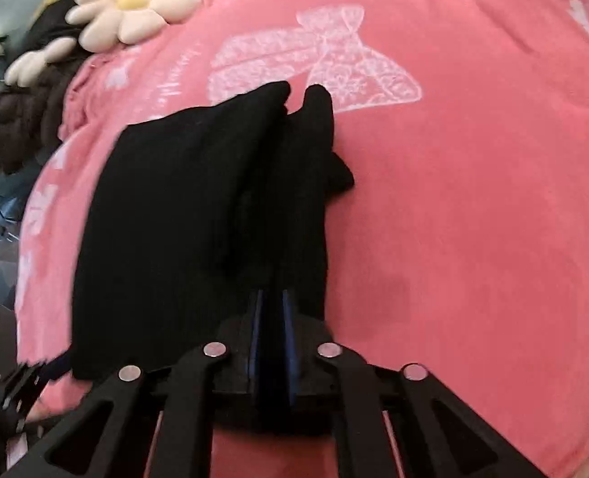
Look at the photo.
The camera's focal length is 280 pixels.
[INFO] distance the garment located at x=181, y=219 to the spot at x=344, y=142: 5.1 inches
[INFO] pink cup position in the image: Can't see any pink cup
